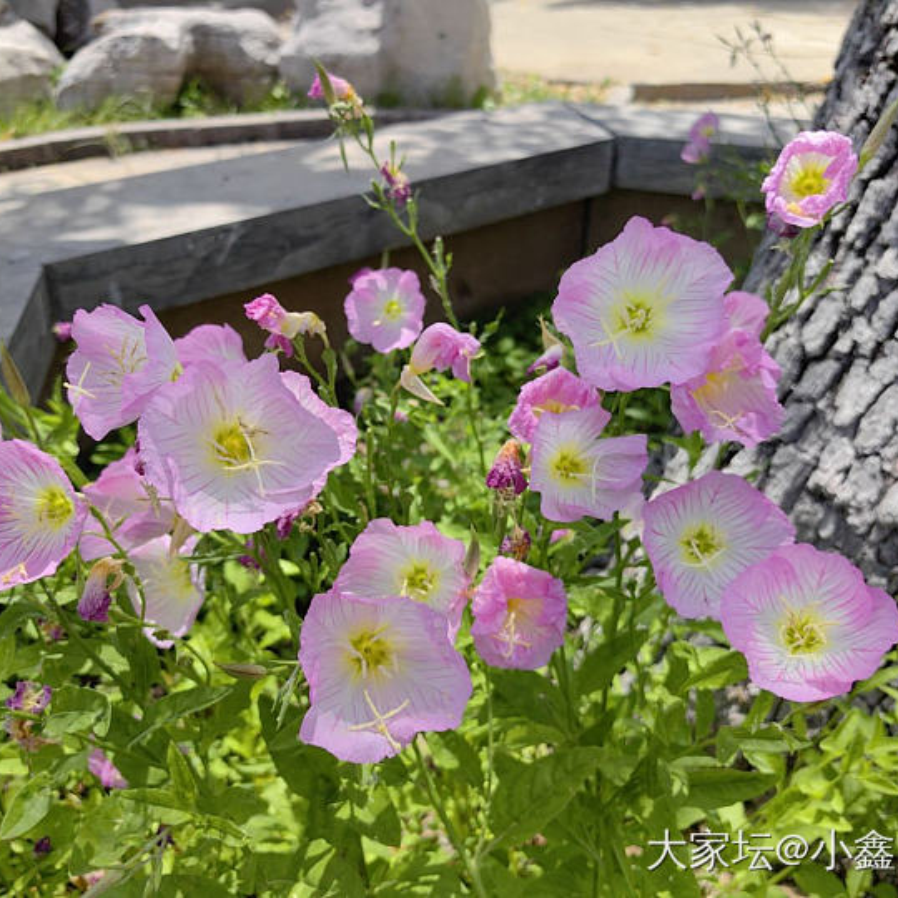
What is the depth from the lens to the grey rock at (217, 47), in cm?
175.6
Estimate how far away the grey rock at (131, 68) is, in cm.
168.5
